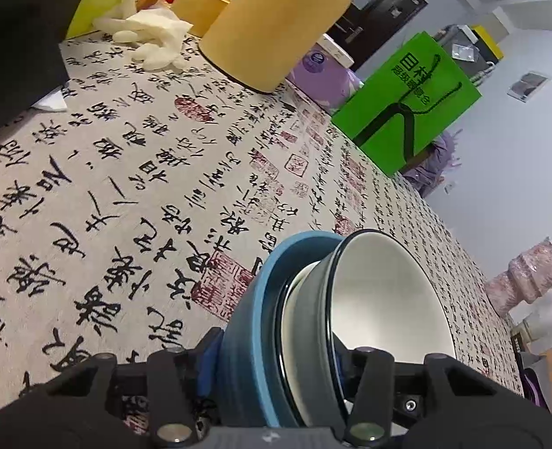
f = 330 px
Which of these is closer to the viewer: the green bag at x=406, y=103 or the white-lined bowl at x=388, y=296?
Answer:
the white-lined bowl
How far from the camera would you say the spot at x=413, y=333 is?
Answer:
6.7 inches
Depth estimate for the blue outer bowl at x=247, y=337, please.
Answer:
4.2 inches
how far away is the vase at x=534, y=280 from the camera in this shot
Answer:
26.4 inches
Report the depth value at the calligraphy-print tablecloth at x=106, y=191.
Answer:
7.3 inches
